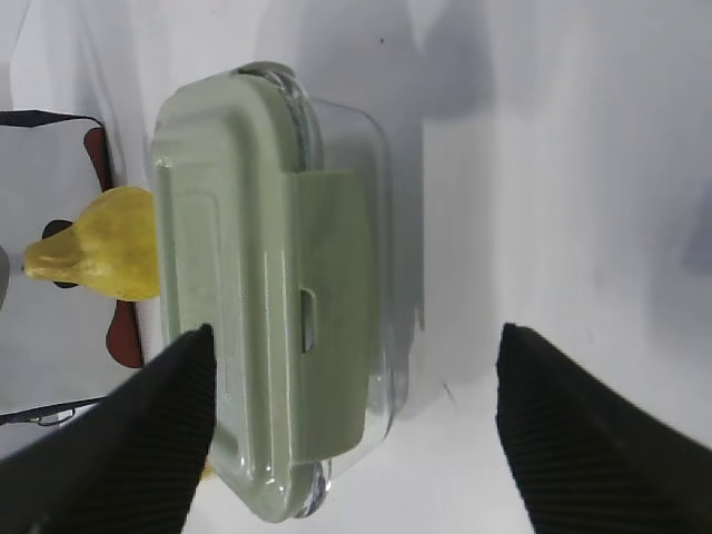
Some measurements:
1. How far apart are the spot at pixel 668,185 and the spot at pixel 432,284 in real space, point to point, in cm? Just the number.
8.2
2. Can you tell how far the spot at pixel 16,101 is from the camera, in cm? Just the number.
83.2
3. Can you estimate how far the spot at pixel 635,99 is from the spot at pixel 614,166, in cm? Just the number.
1.6
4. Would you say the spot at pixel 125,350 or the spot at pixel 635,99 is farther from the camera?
spot at pixel 125,350
